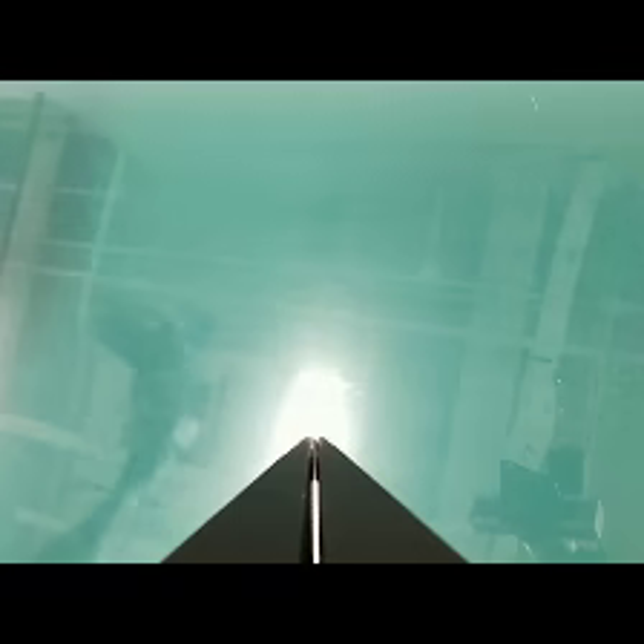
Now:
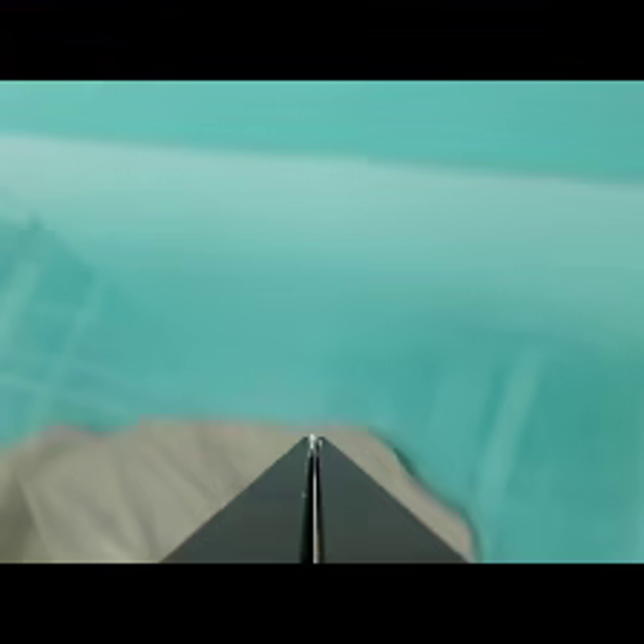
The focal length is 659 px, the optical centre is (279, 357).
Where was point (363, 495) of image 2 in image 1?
on the gripper
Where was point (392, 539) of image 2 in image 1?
on the gripper
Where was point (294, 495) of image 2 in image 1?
on the gripper
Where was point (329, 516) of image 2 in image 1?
on the gripper
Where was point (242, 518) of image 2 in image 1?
on the gripper
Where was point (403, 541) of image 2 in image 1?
on the gripper
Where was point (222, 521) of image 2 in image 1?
on the gripper
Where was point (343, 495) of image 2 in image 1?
on the gripper
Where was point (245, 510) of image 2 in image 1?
on the gripper
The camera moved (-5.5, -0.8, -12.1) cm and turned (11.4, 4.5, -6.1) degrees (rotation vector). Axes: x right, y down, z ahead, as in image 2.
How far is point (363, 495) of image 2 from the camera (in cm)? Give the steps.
Match in image 1: it moves with the camera, so can't triangulate
Estimated depth ≈ 12.8 cm
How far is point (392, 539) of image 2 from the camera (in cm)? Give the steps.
Match in image 1: it moves with the camera, so can't triangulate
Estimated depth ≈ 11.0 cm
